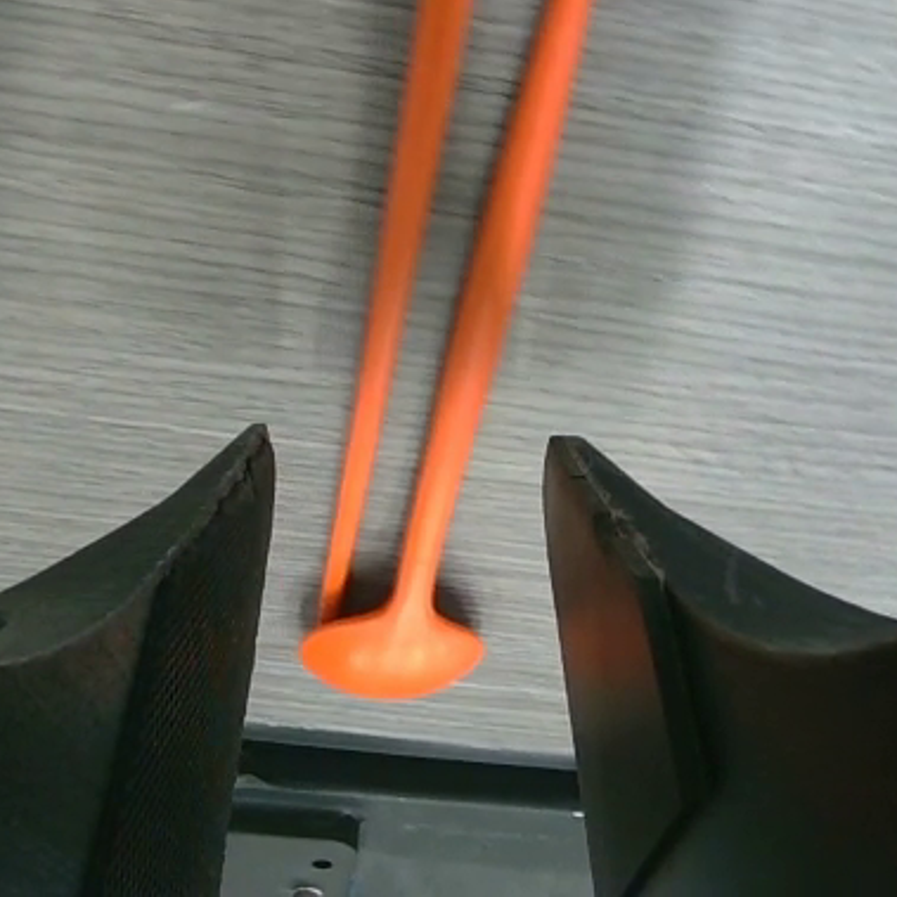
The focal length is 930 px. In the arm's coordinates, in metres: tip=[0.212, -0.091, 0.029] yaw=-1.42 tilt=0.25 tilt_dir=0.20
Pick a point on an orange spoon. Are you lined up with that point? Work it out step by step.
Orange spoon: at (401, 649)
Going straight down, the gripper lands at: (419, 370)
Offset right in the picture ≈ -0.005 m
Offset up in the picture ≈ -0.070 m
Picture right, in the arm's axes = (cos(yaw), sin(yaw)) = (cos(-1.42), sin(-1.42)) = (0.150, -0.989)
Picture up, in the arm's axes = (-sin(yaw), cos(yaw)) = (0.989, 0.150)
Move = offset right * picture right + offset up * picture up = -0.005 * (0.150, -0.989) + (-0.070) * (0.989, 0.150) = (-0.070, -0.006) m
New position = tip + move = (0.212, -0.091) + (-0.070, -0.006) = (0.142, -0.097) m
Length of the move = sqrt((-0.070)^2 + (-0.006)^2) = 0.070 m
Lined up (within 0.02 m)? 0.070 >= 0.02, so no
